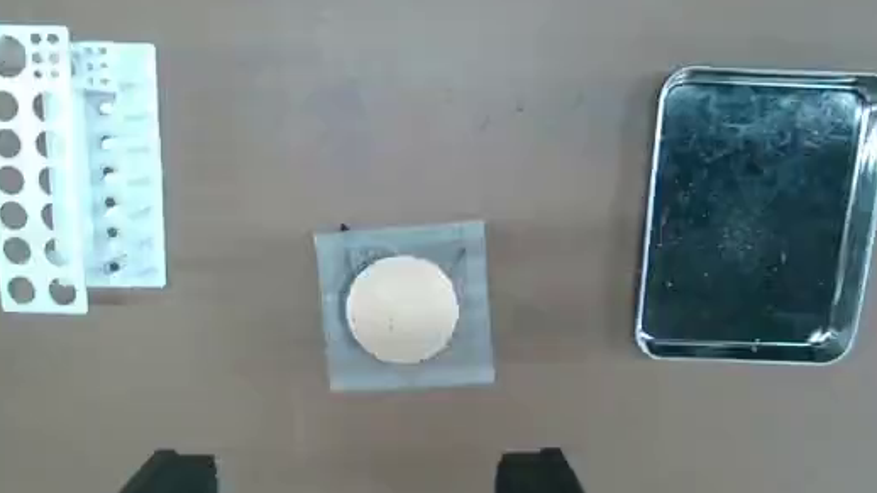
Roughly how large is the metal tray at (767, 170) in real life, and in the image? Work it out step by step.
Actual size: about 26.3 cm
Edge pixels: (751, 359), (780, 71)
Size in the image = sqrt((780 - 751)^2 + (359 - 71)^2) = 289 px
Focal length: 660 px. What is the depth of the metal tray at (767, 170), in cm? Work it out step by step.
Depth = focal length * actual size / size in the image = 660 * 26.3 / 289 = 60.1 cm
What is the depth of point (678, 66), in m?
0.573
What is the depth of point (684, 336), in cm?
61.7
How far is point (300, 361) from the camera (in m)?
0.629
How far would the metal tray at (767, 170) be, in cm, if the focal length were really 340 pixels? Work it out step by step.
Depth = focal length * actual size / size in the image = 340 * 26.3 / 289 = 30.9 cm
